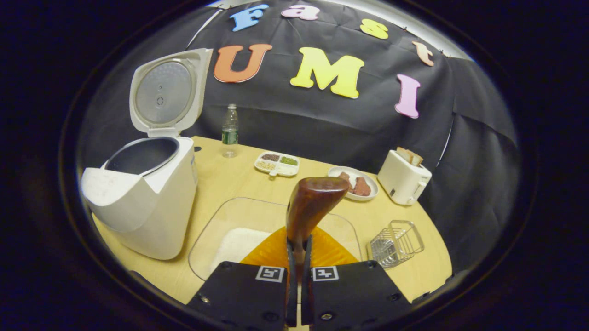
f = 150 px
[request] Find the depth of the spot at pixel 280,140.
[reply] Roughly 761 mm
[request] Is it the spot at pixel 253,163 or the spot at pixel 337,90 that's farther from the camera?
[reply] The spot at pixel 337,90
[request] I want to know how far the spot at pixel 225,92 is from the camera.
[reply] Roughly 631 mm
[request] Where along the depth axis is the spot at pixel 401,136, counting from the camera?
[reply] Roughly 687 mm
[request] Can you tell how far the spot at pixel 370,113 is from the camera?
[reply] Roughly 663 mm
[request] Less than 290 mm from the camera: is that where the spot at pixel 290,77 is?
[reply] No
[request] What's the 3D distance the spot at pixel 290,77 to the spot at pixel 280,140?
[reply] Roughly 382 mm
